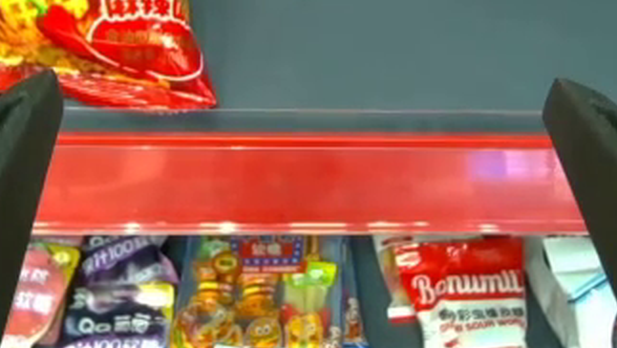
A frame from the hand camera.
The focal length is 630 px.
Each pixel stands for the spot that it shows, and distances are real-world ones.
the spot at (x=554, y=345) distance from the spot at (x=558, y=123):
55.0cm
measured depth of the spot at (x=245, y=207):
24.7cm
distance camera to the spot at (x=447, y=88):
25.6cm
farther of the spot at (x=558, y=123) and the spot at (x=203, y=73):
The spot at (x=203, y=73)
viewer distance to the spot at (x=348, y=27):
27.8cm
